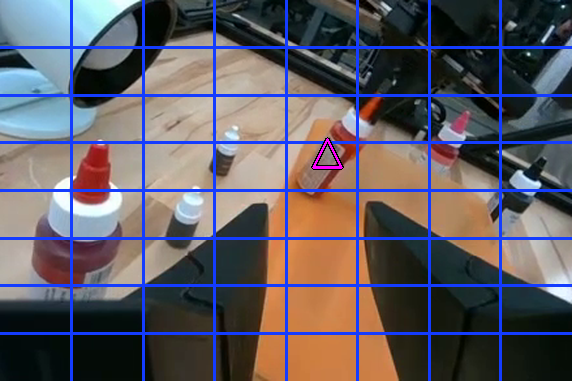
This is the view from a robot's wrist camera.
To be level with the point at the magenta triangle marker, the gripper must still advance 0.279 meters.
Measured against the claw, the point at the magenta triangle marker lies right.
